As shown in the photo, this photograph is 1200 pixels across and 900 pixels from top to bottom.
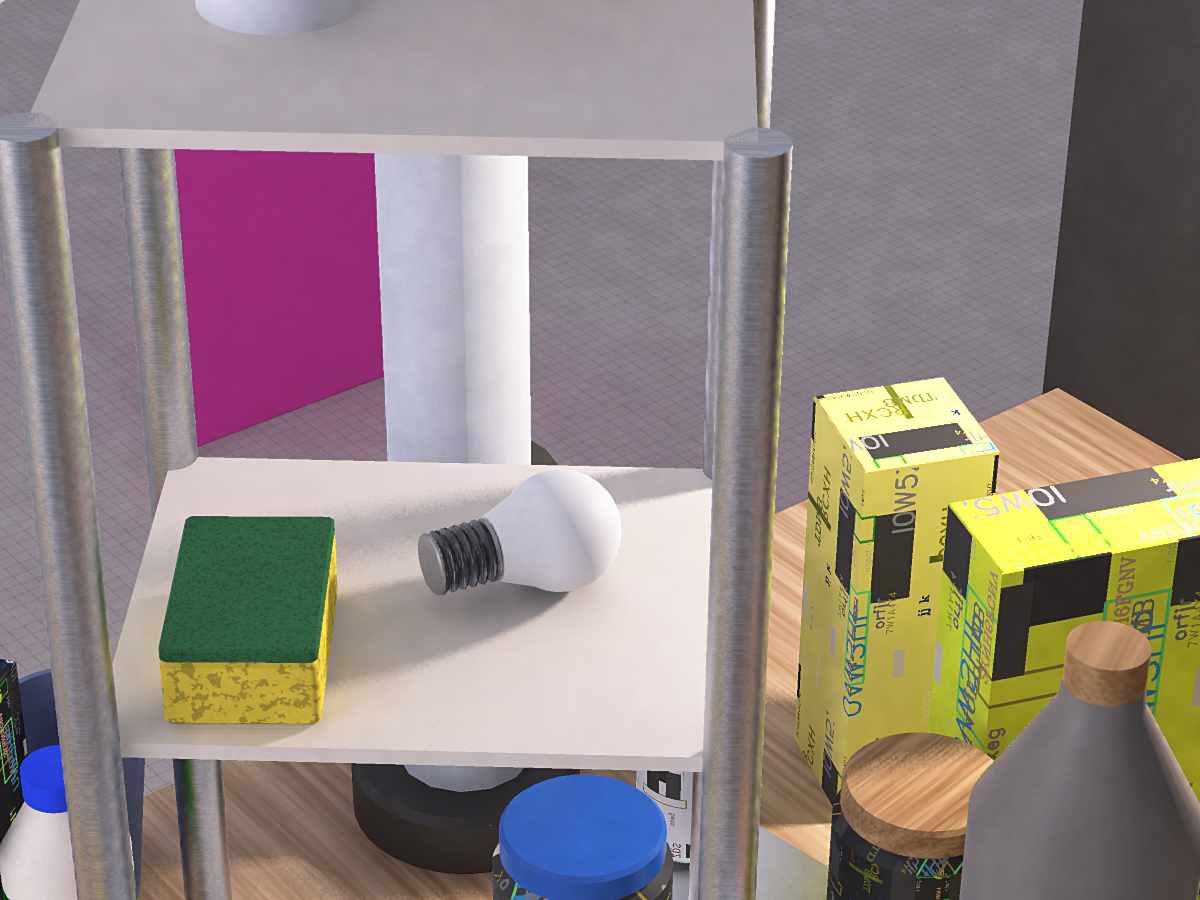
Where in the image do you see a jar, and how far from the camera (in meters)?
(903, 818), 1.224 meters

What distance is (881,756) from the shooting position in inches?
49.56

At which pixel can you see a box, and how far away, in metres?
(878,561), 1.358 metres

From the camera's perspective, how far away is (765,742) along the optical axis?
149.2 centimetres

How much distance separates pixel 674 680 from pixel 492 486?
15.3 centimetres

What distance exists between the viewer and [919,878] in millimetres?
1224

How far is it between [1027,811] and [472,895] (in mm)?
409

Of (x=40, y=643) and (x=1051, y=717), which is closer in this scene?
(x=1051, y=717)

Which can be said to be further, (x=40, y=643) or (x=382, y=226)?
(x=40, y=643)

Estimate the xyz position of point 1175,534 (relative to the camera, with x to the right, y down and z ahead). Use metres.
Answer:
(0.250, 0.037, 1.268)

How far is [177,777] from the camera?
1.323 metres

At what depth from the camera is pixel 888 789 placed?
48.81 inches

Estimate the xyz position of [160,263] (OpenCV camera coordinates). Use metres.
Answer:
(-0.177, -0.075, 1.177)

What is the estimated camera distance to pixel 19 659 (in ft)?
9.345

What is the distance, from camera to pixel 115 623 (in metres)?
2.900

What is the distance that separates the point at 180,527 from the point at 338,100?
0.290 meters

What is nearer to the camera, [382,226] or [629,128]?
[629,128]

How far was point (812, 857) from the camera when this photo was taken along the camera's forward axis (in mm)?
1416

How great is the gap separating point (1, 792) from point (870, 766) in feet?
1.249
